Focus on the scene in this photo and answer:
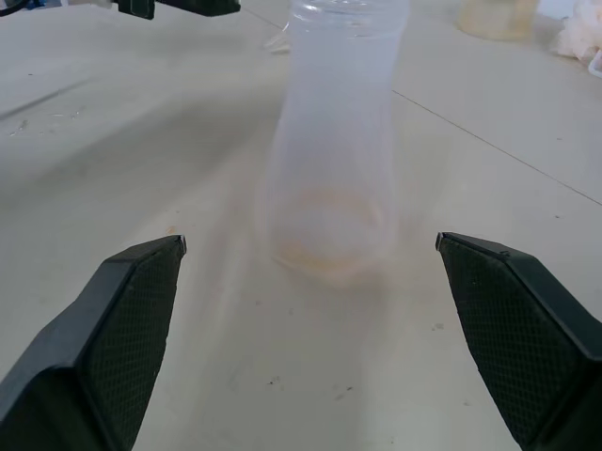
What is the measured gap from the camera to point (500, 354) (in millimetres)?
74

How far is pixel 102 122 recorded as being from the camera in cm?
34.0

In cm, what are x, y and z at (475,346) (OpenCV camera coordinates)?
(4.1, 2.7, 8.4)

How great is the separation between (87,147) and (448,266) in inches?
12.27

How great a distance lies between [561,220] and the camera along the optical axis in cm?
25.5

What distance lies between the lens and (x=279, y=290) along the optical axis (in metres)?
0.210

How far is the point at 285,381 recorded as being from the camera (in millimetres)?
172

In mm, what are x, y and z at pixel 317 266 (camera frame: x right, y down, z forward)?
(13, 24, 222)

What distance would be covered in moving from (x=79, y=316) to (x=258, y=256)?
0.548ft

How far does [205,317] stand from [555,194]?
0.265 meters

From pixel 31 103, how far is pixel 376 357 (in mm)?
399

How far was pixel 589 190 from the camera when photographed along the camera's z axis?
28.0cm

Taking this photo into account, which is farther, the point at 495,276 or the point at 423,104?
the point at 423,104

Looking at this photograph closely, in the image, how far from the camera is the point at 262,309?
0.200 m

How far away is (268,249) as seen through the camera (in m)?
0.231

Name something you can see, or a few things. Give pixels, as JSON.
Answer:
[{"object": "bottle", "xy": [334, 140]}]

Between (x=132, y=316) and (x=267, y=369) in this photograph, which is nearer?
(x=132, y=316)

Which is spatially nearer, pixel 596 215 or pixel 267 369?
pixel 267 369
